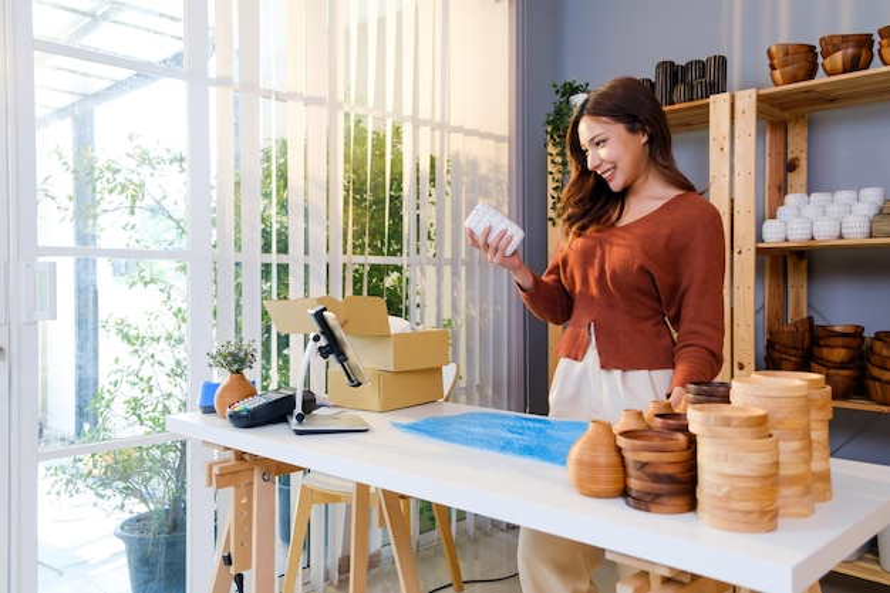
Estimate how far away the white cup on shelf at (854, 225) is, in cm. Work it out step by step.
Edges: (840, 226), (871, 226)
Real size ~ 10.3 cm
Size in the image = 871 - 840 = 31 px
Focal length ~ 760 px
Depth = focal length * real size / size in the image = 760 * 10.3 / 31 = 252.5 cm
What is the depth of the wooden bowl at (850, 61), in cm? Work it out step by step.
Edges: (821, 65), (873, 55)
Real size ~ 18.3 cm
Size in the image = sqrt((873 - 821)**2 + (65 - 55)**2) = 53 px
Depth = focal length * real size / size in the image = 760 * 18.3 / 53 = 262.4 cm
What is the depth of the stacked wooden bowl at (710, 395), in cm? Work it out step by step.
Edges: (685, 395), (730, 391)
Real size ~ 7.3 cm
Size in the image = sqrt((730 - 685)**2 + (395 - 391)**2) = 45 px
Depth = focal length * real size / size in the image = 760 * 7.3 / 45 = 123.3 cm
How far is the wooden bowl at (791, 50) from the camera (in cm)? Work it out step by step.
Edges: (766, 52), (816, 46)
Real size ~ 18.0 cm
Size in the image = sqrt((816 - 766)**2 + (52 - 46)**2) = 50 px
Depth = focal length * real size / size in the image = 760 * 18.0 / 50 = 273.6 cm
